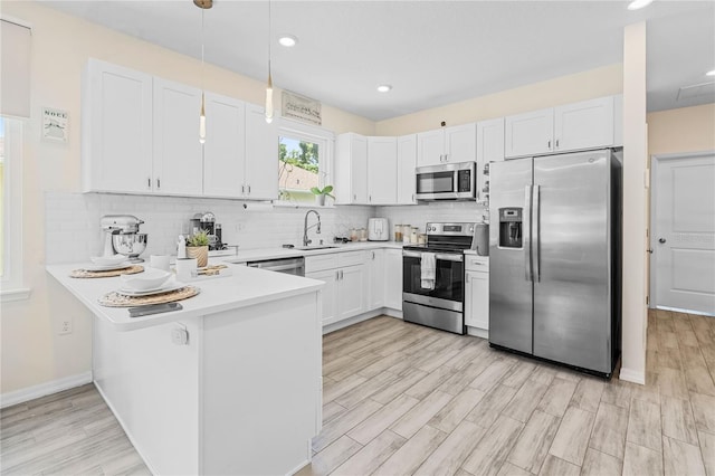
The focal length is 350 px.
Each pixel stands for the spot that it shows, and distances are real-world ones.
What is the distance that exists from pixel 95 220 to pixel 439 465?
2916 millimetres

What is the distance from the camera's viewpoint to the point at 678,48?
311 centimetres

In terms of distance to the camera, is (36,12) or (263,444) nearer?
(263,444)

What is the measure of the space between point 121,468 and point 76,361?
134cm

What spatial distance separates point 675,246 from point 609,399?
11.9 ft

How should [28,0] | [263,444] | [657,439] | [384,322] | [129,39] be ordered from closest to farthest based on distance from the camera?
[263,444] → [657,439] → [28,0] → [129,39] → [384,322]

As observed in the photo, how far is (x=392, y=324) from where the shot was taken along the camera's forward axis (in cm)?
419

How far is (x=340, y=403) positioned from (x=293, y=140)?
10.1 ft

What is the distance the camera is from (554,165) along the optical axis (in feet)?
9.60

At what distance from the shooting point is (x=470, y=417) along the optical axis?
2230mm

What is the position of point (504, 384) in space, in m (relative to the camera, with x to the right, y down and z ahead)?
(1.11, 1.11, 2.68)

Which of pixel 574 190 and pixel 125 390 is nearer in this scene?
pixel 125 390

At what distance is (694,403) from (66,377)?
4.45 meters

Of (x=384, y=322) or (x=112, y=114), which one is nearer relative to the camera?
(x=112, y=114)

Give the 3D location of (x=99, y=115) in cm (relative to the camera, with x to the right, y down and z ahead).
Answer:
(-181, -86, 248)

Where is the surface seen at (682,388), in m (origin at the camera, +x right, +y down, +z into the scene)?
(2.40, 1.11, 2.62)

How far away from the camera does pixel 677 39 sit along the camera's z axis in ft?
9.76

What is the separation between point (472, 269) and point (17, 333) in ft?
12.4

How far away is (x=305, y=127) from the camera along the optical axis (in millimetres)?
4297

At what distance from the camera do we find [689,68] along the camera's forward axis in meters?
3.50

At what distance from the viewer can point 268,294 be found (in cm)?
155

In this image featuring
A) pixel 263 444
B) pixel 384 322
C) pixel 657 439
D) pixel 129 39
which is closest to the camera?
pixel 263 444

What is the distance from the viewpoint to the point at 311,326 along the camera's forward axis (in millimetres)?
1764
